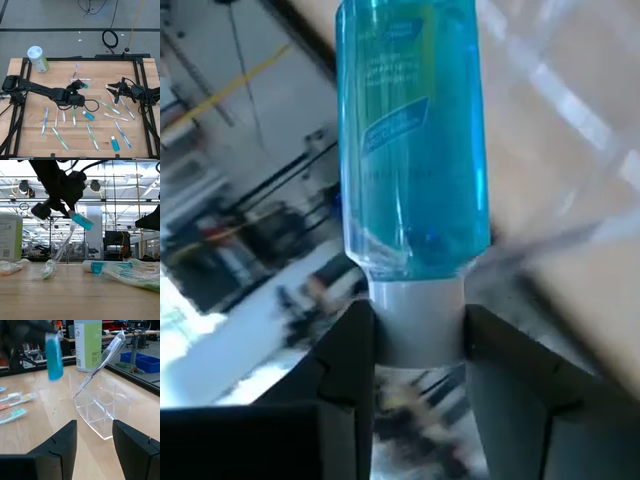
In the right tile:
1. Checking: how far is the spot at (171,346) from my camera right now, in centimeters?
283.8
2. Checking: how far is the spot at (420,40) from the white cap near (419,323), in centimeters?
5.8
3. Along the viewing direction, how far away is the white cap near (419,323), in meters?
0.090
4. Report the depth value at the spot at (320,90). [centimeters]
309.0
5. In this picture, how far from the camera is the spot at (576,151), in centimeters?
26.3
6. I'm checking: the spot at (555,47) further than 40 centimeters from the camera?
no
